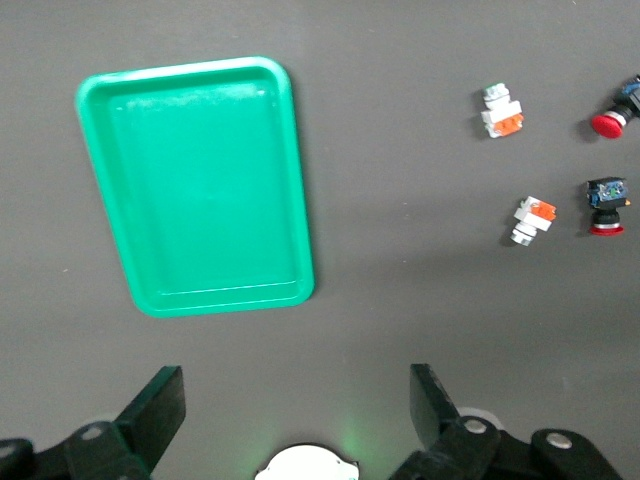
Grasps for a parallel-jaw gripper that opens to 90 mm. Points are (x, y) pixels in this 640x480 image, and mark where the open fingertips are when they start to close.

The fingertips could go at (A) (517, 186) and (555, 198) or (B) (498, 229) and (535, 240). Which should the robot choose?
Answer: B

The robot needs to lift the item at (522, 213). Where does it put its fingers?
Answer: [[504, 206], [548, 231]]

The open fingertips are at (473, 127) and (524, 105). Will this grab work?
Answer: Yes

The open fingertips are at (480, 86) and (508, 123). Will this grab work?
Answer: No

